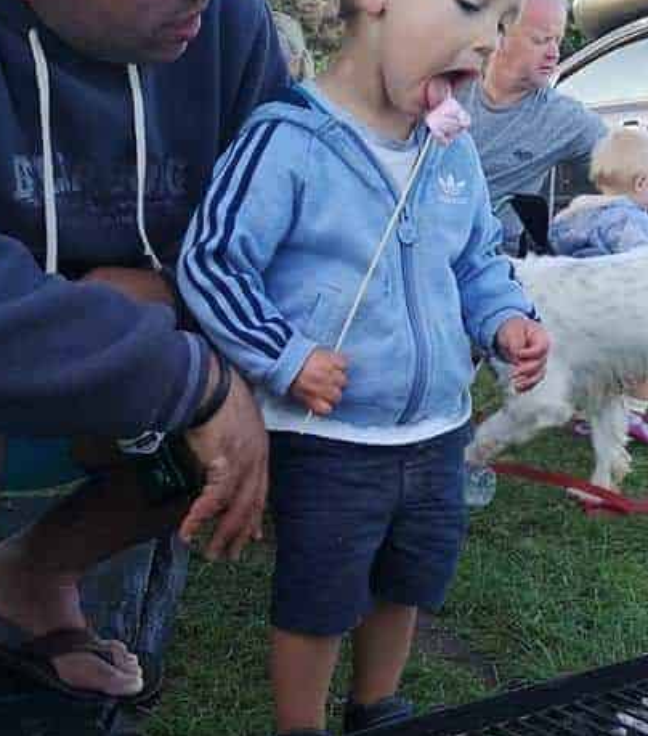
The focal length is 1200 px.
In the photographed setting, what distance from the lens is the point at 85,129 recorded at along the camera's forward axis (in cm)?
204

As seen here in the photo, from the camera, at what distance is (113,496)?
91.8 inches

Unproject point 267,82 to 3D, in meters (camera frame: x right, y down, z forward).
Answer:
(-0.11, -0.55, 2.33)

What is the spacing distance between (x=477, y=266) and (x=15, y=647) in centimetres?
120

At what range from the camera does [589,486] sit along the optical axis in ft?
13.0

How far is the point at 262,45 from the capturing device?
2.32 metres

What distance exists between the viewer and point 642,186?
4.94 m

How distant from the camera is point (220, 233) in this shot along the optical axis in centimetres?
192

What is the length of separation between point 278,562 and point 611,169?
331 cm

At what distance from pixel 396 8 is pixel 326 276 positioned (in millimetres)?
469

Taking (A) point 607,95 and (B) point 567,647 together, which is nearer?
(B) point 567,647

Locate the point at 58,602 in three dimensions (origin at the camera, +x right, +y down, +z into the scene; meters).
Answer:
(-0.54, 0.48, 2.44)

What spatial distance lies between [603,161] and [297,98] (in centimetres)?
296

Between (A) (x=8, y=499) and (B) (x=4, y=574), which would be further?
(A) (x=8, y=499)

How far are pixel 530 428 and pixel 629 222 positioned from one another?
1.25 meters

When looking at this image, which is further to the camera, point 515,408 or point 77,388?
point 515,408

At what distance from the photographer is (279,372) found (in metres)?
1.86

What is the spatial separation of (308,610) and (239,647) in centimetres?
81

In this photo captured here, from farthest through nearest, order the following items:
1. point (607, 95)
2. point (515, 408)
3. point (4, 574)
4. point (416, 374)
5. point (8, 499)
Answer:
point (607, 95) > point (515, 408) > point (8, 499) > point (4, 574) > point (416, 374)

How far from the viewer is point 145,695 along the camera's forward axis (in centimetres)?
244

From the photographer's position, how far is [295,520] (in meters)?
2.02

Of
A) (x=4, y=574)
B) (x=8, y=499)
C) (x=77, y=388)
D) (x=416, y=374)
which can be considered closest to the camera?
(x=77, y=388)

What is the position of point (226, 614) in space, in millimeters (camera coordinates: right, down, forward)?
(-238, 604, 2947)
